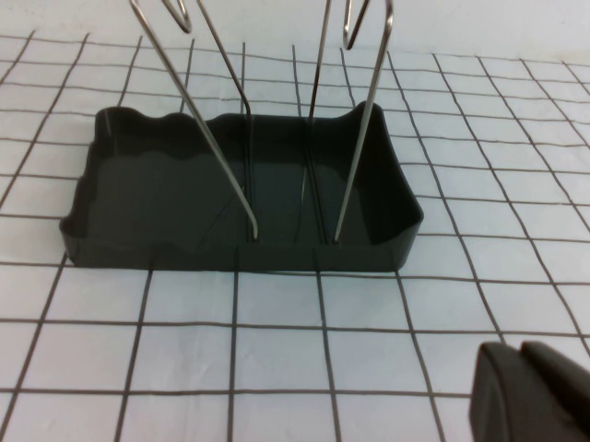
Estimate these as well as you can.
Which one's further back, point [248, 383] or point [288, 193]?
point [288, 193]
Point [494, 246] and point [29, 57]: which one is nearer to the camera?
point [494, 246]
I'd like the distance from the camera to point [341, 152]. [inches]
17.7 inches
